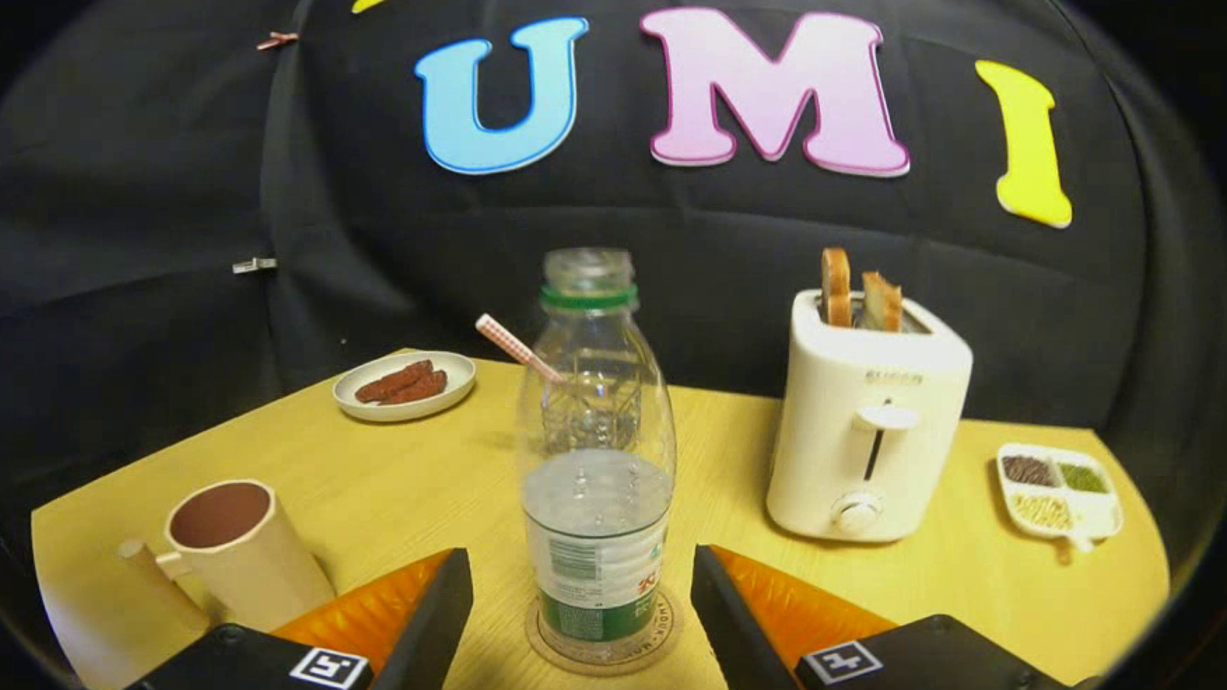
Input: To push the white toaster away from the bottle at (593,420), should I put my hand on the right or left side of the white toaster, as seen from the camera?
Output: left
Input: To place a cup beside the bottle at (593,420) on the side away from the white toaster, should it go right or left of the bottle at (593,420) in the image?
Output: left
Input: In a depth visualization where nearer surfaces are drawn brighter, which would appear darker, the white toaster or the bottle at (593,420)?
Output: the white toaster
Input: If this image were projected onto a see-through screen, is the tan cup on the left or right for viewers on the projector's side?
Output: left
